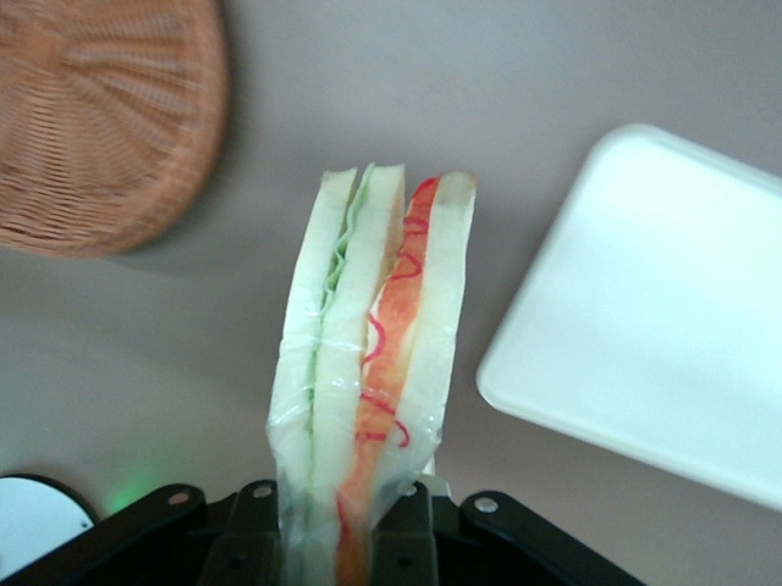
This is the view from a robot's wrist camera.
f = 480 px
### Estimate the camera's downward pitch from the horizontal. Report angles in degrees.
65

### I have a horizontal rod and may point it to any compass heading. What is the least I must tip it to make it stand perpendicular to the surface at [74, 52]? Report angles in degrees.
85

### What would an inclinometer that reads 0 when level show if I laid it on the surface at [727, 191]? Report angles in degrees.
1

